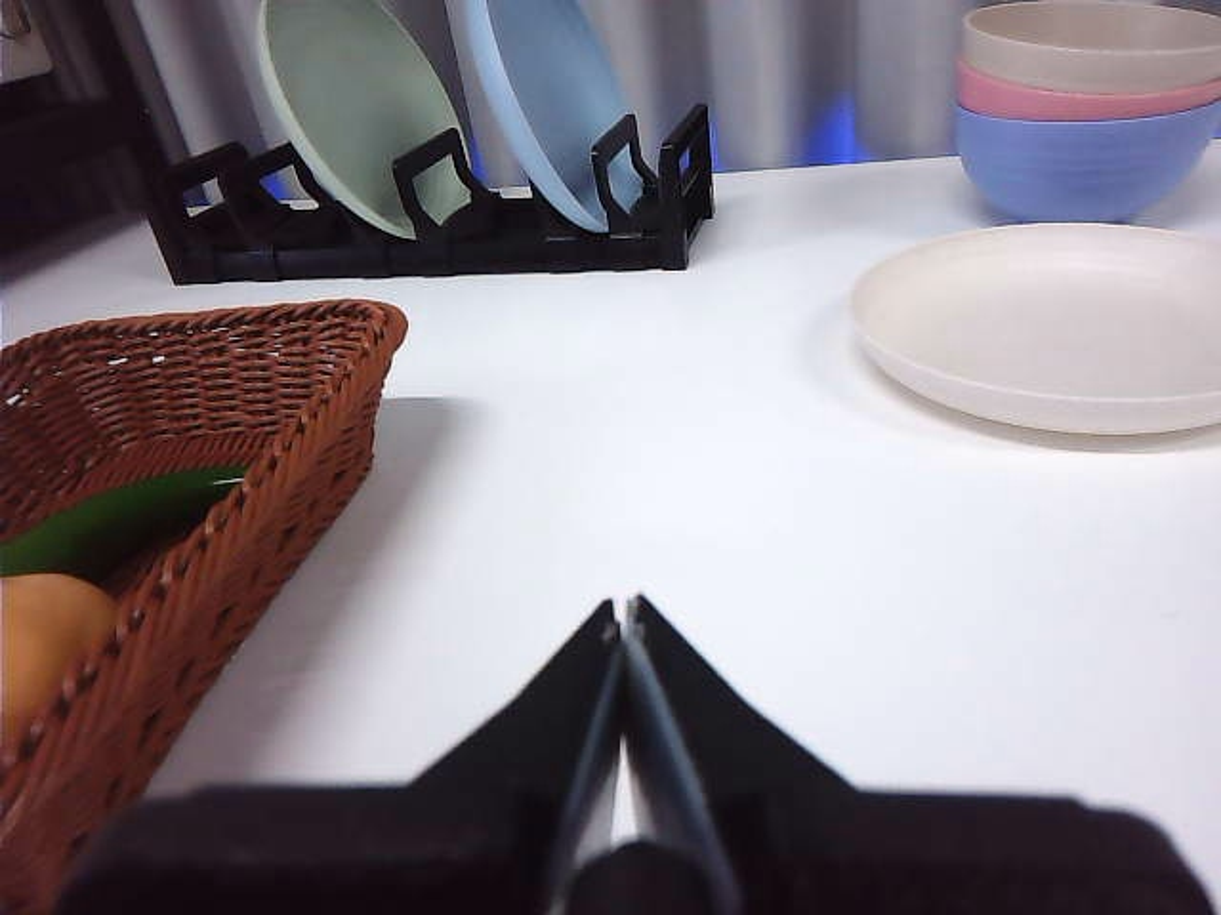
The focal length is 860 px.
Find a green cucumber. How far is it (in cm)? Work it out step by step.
Pixel: (115, 521)
Edges: (108, 490), (138, 554)
Size in pixels = √((138 - 108)² + (554 - 490)²) = 71 px
Actual size ≈ 2.6 cm
Distance = focal length × actual size / size in pixels = 860 × 2.6 / 71 = 31.5 cm
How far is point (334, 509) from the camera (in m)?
0.353
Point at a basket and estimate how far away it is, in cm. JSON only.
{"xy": [212, 422], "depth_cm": 41.0}
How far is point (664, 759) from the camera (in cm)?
9.2
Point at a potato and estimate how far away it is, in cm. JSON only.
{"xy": [42, 639], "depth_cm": 22.3}
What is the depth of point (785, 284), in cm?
52.3
